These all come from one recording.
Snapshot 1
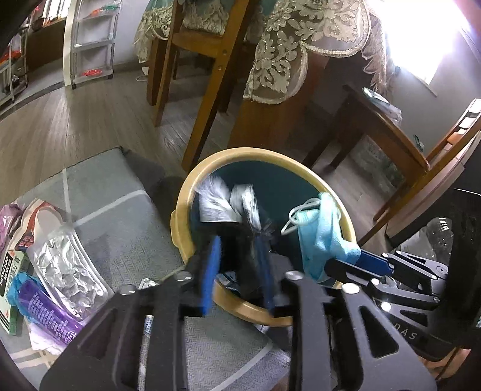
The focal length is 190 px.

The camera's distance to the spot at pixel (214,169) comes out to 25 centimetres.
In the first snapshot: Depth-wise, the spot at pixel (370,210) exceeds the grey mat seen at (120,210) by 60 centimetres.
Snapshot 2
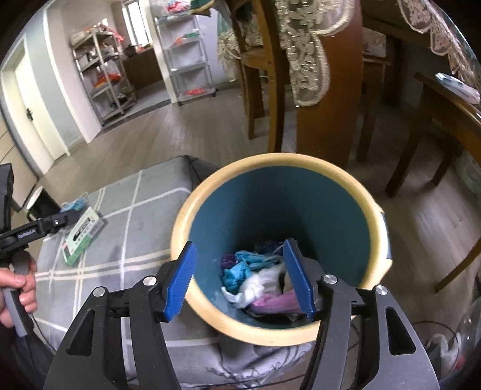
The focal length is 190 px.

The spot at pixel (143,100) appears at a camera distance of 207 centimetres.
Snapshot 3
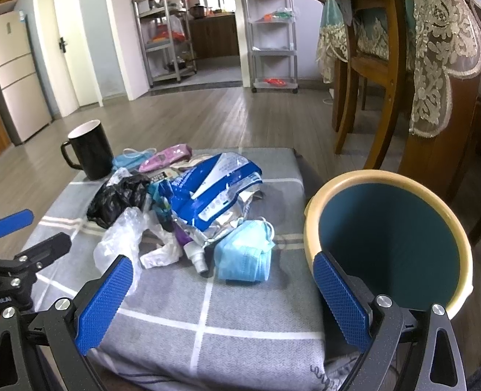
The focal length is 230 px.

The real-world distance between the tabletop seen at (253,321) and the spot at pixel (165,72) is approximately 282 centimetres.
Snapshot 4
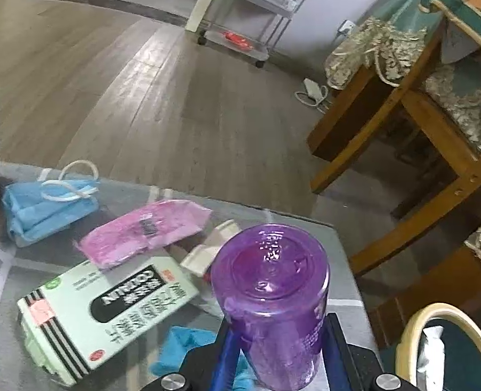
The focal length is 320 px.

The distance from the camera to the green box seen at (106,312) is 20 centimetres.
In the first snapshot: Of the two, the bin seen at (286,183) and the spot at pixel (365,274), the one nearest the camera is the spot at pixel (365,274).
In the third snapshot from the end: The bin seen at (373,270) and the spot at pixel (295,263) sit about 13 centimetres from each other.
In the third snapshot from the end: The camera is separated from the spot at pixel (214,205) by 28 centimetres.
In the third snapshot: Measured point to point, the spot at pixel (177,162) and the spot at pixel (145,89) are 216 centimetres apart.
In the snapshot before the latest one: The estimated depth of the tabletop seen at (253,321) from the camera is 20 centimetres.
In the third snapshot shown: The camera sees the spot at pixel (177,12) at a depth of 185 centimetres.
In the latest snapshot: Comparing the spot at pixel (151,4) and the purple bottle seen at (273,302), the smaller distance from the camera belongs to the purple bottle seen at (273,302).
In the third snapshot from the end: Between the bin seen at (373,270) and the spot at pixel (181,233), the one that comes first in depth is the bin seen at (373,270).
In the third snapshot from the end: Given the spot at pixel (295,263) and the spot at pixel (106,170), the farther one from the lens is the spot at pixel (106,170).
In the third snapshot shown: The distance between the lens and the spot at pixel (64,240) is 13 centimetres.
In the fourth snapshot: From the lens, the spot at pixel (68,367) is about 16 centimetres away.
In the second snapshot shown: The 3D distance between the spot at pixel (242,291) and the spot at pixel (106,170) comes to 111 centimetres.
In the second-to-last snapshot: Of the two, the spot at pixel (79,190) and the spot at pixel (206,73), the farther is the spot at pixel (206,73).
